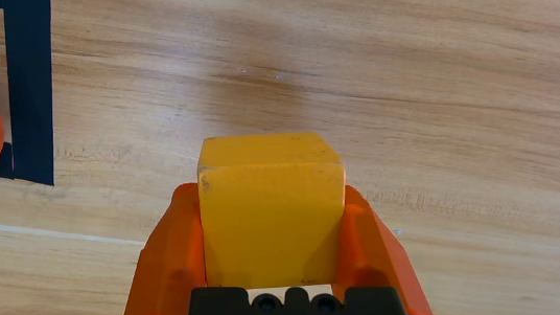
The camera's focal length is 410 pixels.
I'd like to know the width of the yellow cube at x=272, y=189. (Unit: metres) 0.040 m
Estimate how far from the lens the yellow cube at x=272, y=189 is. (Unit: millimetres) 113 mm
